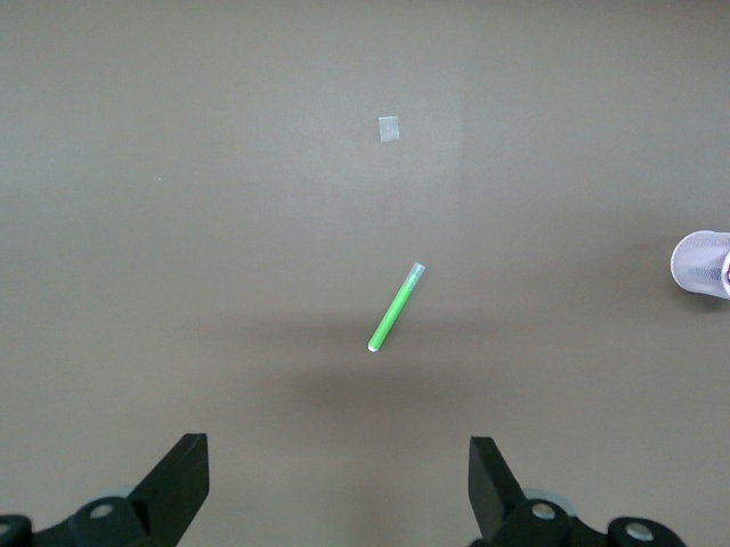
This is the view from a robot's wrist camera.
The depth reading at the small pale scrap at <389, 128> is 55.7 cm.
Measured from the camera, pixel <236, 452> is 62.2 cm away.
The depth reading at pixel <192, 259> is 58.5 cm.
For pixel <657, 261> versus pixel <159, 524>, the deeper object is pixel <657, 261>.
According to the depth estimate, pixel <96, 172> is 57.1 cm from the camera.
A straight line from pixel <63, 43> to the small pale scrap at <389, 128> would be 42.1 cm long.
